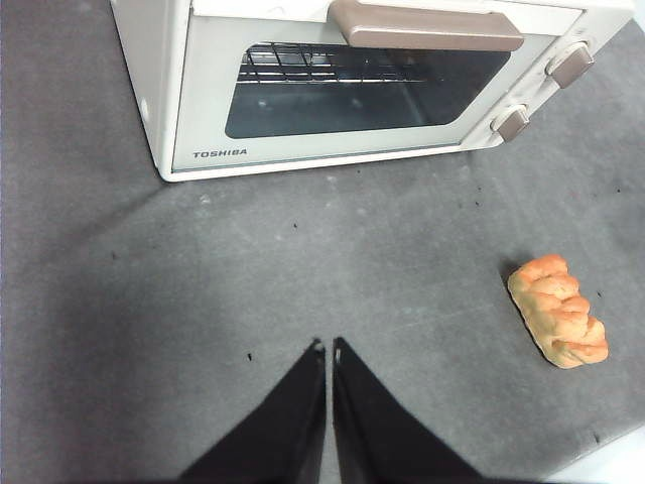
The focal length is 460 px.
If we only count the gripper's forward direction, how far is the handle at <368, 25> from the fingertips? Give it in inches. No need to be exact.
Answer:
6 in
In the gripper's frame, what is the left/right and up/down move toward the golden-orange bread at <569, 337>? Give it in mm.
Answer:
210 mm right, 147 mm down
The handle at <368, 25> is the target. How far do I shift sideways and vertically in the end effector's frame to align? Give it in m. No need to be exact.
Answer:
0.02 m right, 0.09 m up
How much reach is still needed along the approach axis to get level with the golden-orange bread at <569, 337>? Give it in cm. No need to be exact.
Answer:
23 cm
